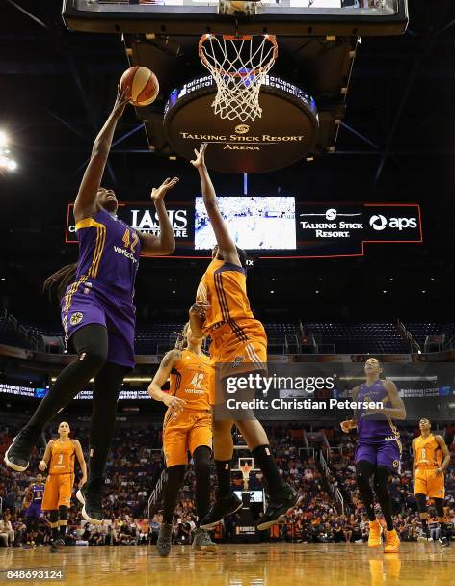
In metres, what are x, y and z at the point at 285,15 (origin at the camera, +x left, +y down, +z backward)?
(-0.52, -2.46, -5.23)

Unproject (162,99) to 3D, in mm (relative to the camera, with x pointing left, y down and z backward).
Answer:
(1138, -3380, -10306)

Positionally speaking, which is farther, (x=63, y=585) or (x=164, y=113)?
(x=164, y=113)

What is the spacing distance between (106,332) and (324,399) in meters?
23.3

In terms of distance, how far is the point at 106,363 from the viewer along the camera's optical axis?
3.72 m

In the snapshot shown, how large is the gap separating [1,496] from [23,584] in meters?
18.4

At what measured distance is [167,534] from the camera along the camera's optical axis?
597 cm

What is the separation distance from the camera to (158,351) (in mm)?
26331

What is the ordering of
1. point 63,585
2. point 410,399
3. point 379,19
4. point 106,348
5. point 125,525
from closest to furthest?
point 63,585, point 106,348, point 379,19, point 125,525, point 410,399

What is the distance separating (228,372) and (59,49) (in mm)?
12149

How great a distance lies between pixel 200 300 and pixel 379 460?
374 cm

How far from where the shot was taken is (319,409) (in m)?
25.2

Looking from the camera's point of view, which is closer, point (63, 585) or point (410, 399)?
point (63, 585)

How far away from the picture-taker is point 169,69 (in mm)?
9438

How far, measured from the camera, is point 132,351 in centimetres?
382

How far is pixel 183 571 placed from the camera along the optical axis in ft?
13.1

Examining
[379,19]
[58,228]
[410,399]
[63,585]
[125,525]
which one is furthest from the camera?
[410,399]

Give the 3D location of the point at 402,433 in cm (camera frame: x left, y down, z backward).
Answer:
(-743, 596, -2503)

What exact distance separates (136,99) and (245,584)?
3.22 metres

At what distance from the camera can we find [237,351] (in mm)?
4281

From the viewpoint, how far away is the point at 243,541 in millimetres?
15078

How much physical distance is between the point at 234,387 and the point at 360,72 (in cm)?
1306

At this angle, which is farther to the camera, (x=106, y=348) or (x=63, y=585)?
(x=106, y=348)
